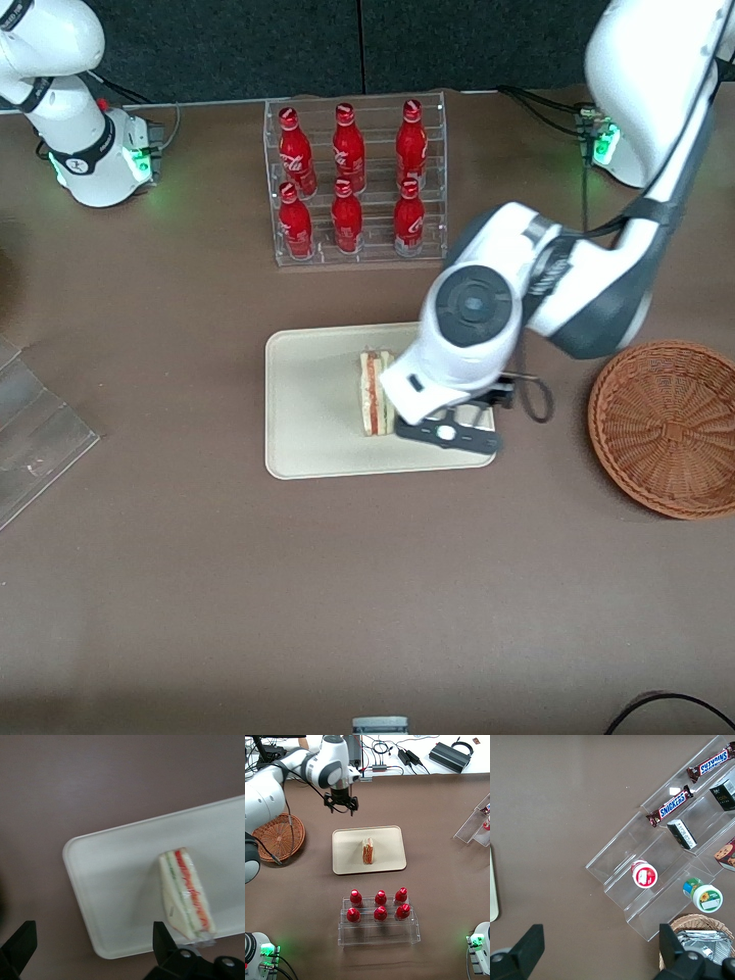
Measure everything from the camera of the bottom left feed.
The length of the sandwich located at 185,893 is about 15.1 centimeters.
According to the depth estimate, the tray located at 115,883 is 37.4 centimeters from the camera.
